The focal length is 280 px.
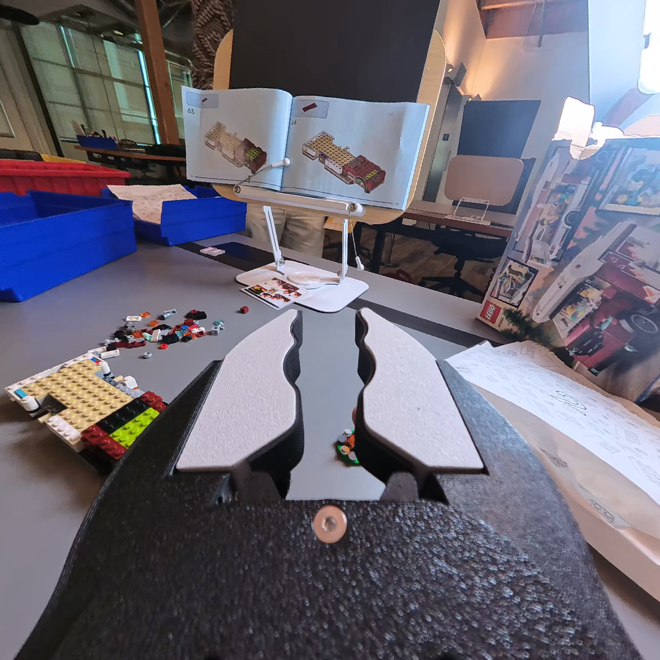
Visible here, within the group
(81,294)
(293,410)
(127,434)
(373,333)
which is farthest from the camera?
(81,294)

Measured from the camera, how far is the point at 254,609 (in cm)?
4.0

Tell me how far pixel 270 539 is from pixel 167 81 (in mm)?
5266

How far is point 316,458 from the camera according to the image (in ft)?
0.76

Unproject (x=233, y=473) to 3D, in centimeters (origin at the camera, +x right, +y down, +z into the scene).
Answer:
(-2.2, 3.2, 6.2)

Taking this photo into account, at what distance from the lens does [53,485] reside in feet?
0.63

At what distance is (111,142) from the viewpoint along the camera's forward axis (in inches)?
119.71

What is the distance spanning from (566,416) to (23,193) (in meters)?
1.05

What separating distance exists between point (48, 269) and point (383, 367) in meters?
0.56

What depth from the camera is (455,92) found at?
4.67 metres

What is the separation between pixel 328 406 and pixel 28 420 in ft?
0.84

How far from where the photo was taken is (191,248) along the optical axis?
2.162 ft

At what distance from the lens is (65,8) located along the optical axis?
383.5 centimetres

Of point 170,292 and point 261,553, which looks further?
point 170,292

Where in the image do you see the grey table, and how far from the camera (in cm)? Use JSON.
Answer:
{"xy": [200, 285], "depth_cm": 49.3}

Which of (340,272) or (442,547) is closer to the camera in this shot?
(442,547)

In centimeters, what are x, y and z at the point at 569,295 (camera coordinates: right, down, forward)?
(30.6, -4.4, 35.4)

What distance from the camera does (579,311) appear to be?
0.35 m
